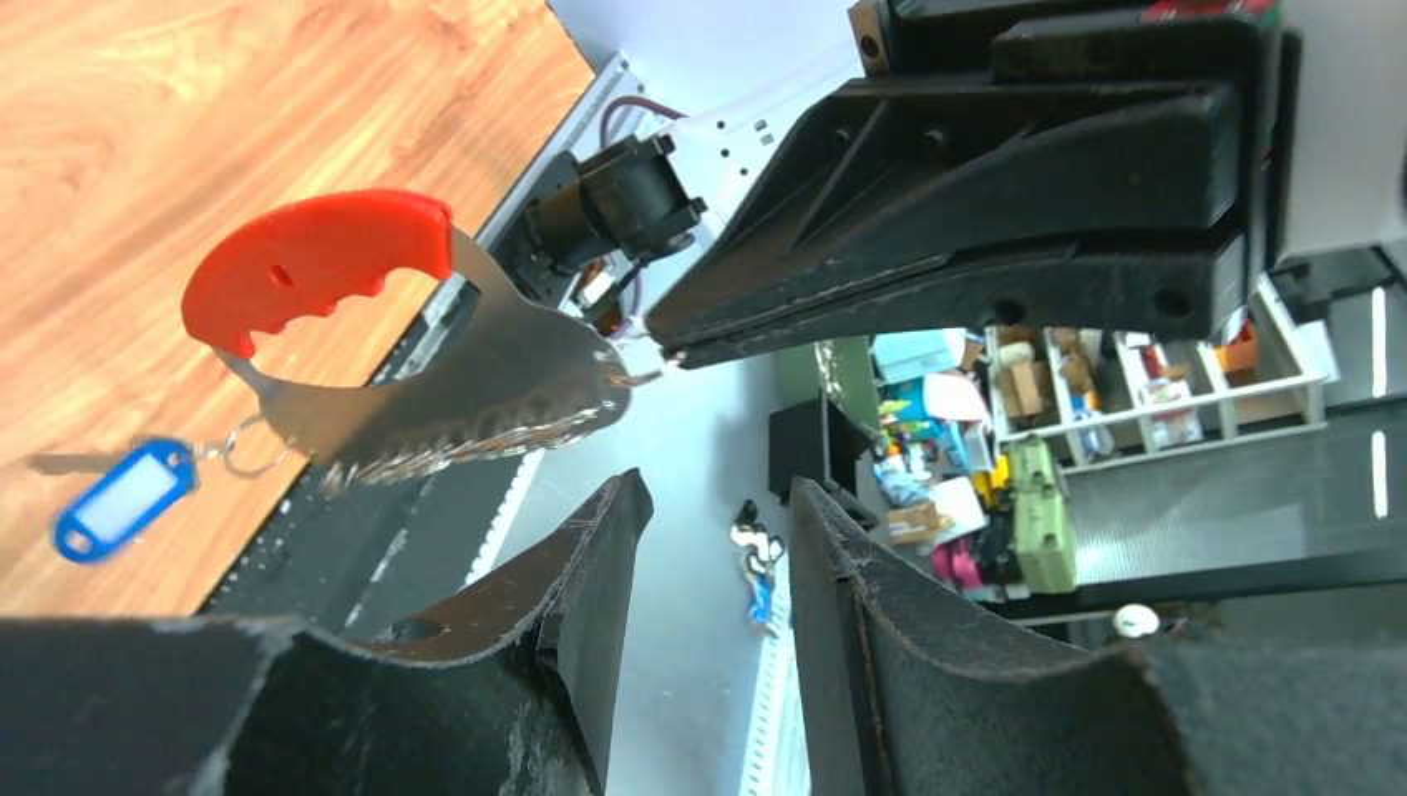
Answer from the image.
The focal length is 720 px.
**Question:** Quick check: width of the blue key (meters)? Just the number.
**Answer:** 0.028

